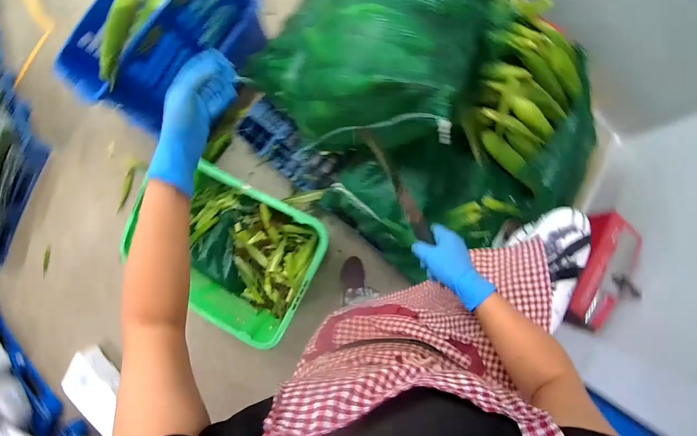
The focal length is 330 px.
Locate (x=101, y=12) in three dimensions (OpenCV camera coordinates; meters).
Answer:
(-0.930, -0.751, 0.807)

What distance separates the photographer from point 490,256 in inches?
21.96

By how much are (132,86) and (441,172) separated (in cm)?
95.8

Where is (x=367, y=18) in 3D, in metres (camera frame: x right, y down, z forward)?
(0.043, -0.409, 0.601)

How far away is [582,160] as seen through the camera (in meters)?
0.904

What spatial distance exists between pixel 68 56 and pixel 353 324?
4.324 ft

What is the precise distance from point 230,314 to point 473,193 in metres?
0.887

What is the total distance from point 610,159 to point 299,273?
1.570 m

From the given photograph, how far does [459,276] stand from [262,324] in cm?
88.2

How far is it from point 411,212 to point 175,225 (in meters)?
0.335

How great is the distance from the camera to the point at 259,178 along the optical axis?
1.403 m

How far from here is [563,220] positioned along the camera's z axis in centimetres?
49.9

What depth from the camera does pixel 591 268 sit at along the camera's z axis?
84.0 centimetres

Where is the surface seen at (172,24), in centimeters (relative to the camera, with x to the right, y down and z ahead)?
(-53.8, -58.0, 78.6)

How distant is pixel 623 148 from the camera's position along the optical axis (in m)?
1.431

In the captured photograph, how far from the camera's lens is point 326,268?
53.74 inches

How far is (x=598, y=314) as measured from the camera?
2.704 feet

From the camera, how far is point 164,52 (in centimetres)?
82.5
